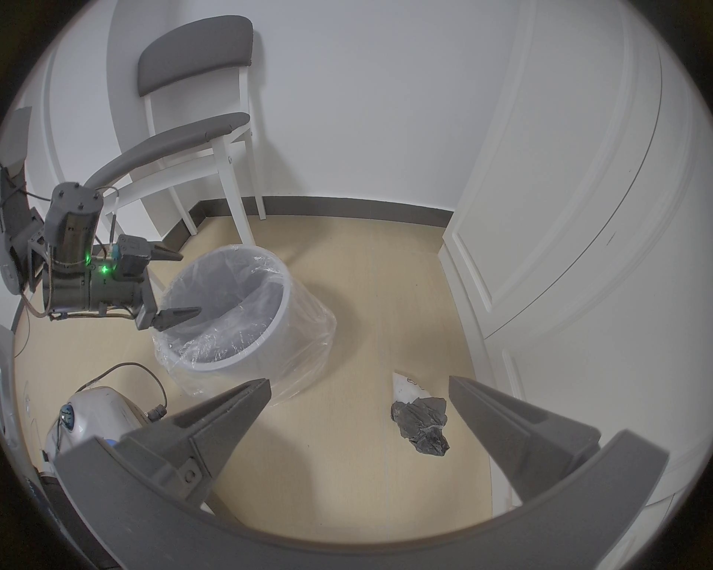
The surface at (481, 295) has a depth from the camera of 440 mm.
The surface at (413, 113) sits 490 mm from the camera.
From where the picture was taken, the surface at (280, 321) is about 241 mm away.
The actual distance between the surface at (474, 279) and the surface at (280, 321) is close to 485 mm.
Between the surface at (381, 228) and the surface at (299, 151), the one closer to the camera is the surface at (299, 151).
